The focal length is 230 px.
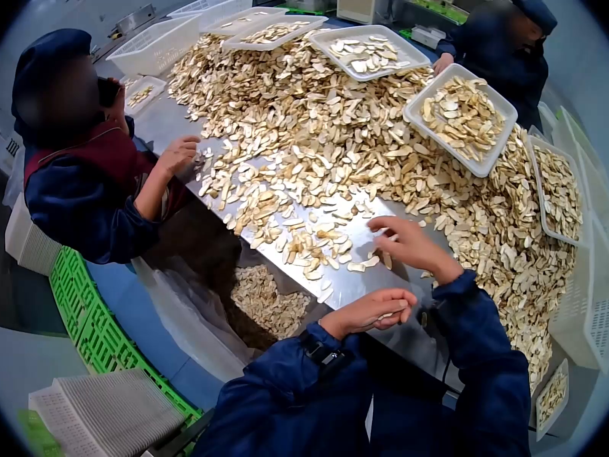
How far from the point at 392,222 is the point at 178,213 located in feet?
1.878

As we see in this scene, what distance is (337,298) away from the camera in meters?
0.435

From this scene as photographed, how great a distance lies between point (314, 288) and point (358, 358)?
0.192 metres

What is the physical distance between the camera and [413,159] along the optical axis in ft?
1.508

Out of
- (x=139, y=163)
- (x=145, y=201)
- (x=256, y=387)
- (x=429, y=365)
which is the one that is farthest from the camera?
(x=139, y=163)

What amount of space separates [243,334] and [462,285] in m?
0.922

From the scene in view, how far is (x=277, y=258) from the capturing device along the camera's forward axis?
455 millimetres

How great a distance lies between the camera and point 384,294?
14.52 inches

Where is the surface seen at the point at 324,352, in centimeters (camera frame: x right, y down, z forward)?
(3.6, 22.4, 37.8)

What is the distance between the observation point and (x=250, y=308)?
0.916 metres

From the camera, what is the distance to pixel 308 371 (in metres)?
0.360

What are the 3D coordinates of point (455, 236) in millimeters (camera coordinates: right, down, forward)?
(346, 18, 454)

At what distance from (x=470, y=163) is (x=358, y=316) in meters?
0.346

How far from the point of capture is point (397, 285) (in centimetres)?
43.3

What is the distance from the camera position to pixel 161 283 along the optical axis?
1.651 feet

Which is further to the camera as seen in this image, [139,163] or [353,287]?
[139,163]

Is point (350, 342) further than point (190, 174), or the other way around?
point (190, 174)

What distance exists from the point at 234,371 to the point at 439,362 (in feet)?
1.533

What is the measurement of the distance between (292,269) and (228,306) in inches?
25.80

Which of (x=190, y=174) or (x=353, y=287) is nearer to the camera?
(x=353, y=287)

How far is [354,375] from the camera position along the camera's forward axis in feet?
1.344

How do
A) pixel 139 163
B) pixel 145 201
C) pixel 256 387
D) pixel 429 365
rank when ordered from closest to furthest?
1. pixel 256 387
2. pixel 429 365
3. pixel 145 201
4. pixel 139 163

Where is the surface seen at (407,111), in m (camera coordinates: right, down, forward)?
(0.200, -0.227, 0.381)
